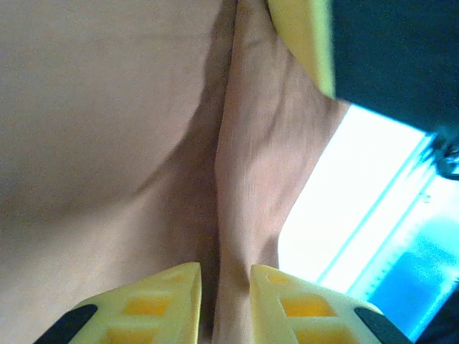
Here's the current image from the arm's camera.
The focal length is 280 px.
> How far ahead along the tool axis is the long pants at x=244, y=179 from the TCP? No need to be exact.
2 inches
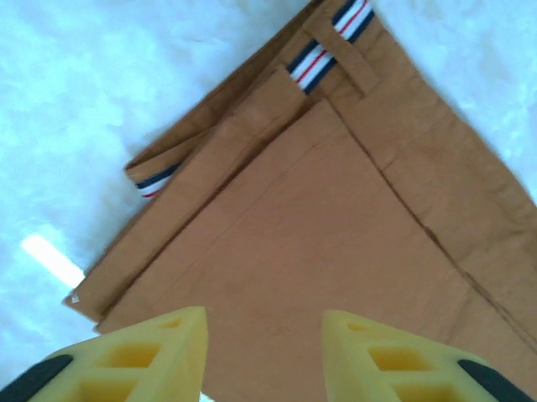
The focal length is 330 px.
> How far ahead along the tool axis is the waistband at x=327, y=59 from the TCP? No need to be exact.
5 inches
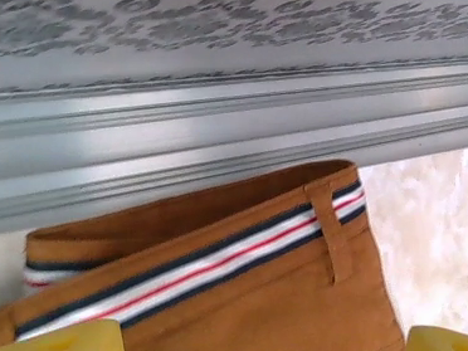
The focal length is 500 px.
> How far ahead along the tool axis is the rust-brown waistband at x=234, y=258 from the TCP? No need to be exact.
5 inches
